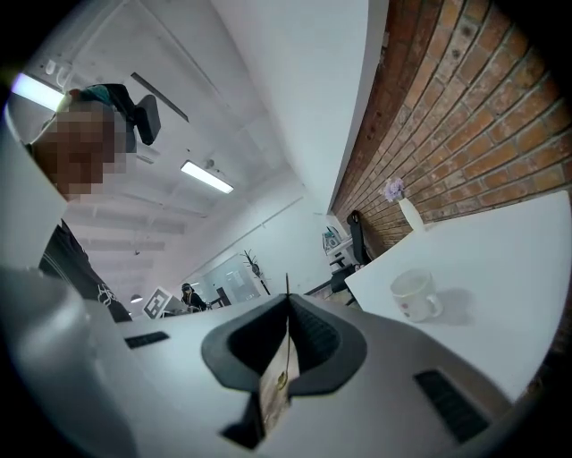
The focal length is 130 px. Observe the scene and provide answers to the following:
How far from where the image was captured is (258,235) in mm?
3479

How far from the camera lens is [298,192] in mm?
3399

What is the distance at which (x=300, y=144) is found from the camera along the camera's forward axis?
1.599 m

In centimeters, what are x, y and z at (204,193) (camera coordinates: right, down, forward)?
(-218.0, -92.9, 314.0)

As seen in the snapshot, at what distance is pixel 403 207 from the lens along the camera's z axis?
60.3 cm

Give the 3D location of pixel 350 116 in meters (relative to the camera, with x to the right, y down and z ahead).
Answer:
(0.327, -0.584, 0.543)

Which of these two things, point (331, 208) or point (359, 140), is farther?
point (331, 208)

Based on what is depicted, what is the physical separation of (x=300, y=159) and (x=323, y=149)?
107.0 cm

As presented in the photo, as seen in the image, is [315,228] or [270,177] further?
[270,177]

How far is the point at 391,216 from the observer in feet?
3.184

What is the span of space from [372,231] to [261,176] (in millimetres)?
3093

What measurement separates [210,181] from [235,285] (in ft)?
9.178

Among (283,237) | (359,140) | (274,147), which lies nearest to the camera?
(359,140)

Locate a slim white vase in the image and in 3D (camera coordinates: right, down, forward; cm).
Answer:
(407, 213), at (65.5, -8.7, 59.1)

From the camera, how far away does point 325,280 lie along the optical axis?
3.064 meters

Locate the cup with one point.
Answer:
(413,292)

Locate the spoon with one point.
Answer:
(282, 378)

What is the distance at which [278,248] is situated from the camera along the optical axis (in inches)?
131.67

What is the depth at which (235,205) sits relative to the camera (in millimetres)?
3689

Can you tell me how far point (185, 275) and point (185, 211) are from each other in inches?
89.83
